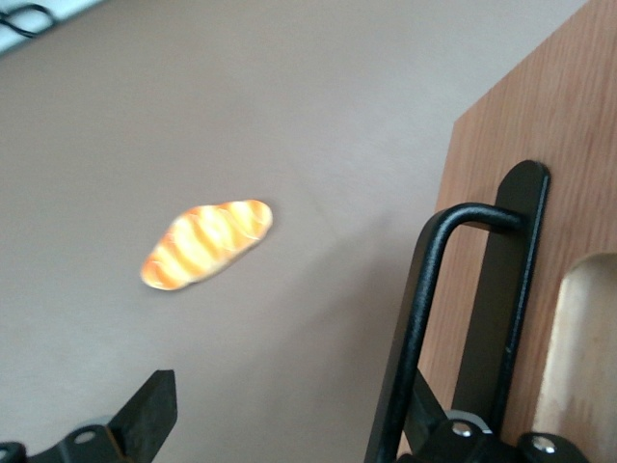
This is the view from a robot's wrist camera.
Question: What distance separates the handle at (421, 289) from pixel (580, 230)? I need it in cm.
Answer: 5.6 cm

Question: Which one's nearer, pixel (555, 429) or pixel (256, 266)?
Answer: pixel (555, 429)

Question: What's the z-distance of the handle at (421, 289) from the camera? I need it in cm.
Answer: 12.8 cm

Question: Which is more close to camera, pixel (128, 340) or pixel (494, 339)?
Answer: pixel (494, 339)

Question: Distance of pixel (580, 230) from the lens? I need it in cm.
Answer: 12.4 cm

Question: Compute the depth of pixel (136, 420) in camera coordinates. I need it in cm.
Answer: 11.4 cm

